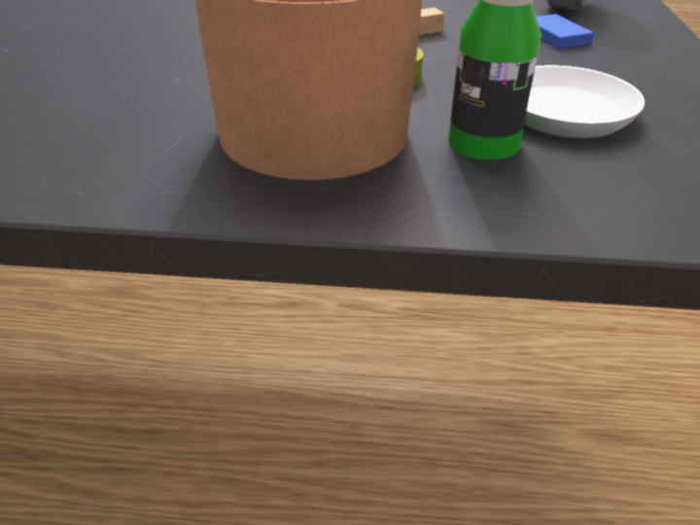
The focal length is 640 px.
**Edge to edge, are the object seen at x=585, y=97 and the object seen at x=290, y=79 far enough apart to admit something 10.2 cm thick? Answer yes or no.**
no

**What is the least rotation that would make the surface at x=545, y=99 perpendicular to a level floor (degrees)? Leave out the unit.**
90

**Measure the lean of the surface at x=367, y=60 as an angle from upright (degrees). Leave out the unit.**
2

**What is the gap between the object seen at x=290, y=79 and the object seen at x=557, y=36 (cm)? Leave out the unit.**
19.5

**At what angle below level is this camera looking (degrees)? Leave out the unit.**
38

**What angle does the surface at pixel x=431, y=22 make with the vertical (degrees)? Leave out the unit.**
0

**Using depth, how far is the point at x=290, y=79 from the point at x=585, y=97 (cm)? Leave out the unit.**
24.2

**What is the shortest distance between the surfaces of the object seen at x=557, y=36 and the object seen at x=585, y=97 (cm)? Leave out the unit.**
8.1

